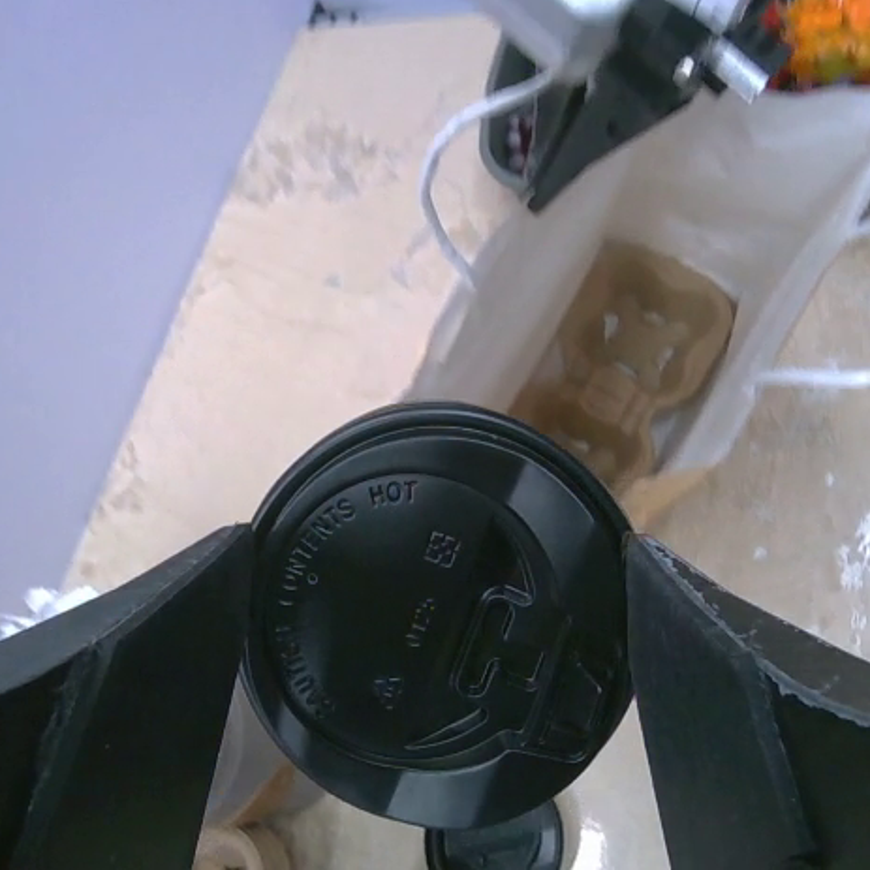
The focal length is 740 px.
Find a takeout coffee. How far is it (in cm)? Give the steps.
Pixel: (427, 589)
Edges: (437, 404), (437, 827)
Apparent size = 827 - 404 = 423 px
Real size: about 8.4 cm
Depth = focal length * real size / apparent size = 740 * 8.4 / 423 = 14.7 cm
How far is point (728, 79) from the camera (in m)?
0.203
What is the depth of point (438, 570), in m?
0.148
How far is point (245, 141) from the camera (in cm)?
82.1
